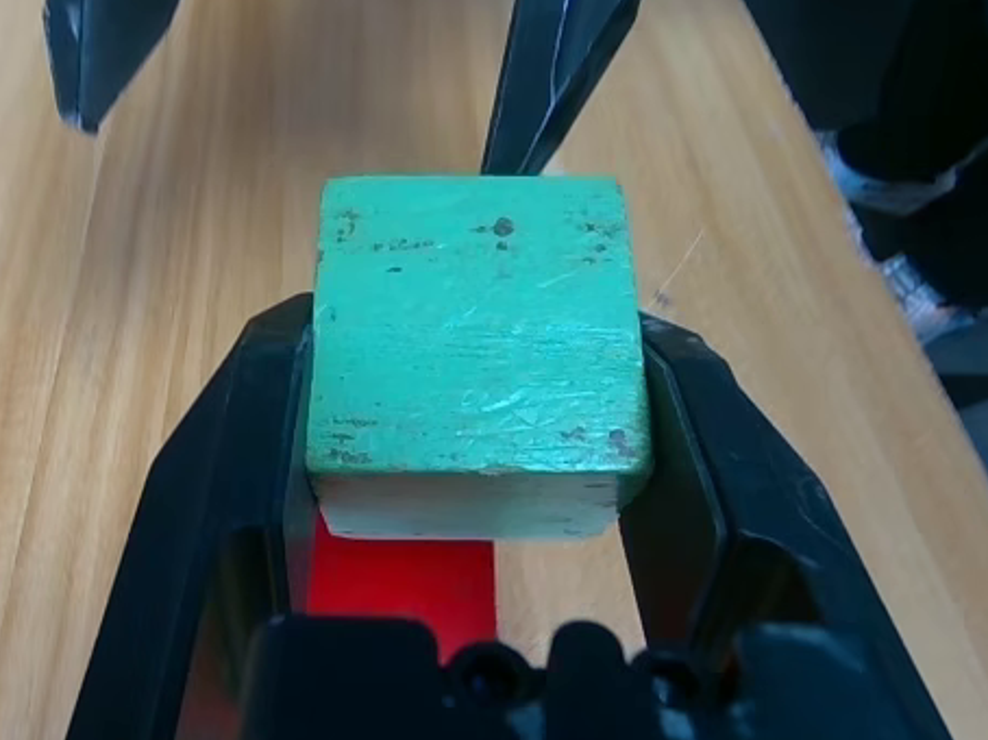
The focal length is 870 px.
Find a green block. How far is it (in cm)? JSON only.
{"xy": [482, 408], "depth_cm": 10.5}
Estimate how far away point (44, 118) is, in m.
0.295
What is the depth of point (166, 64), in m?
0.314
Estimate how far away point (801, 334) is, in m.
0.250
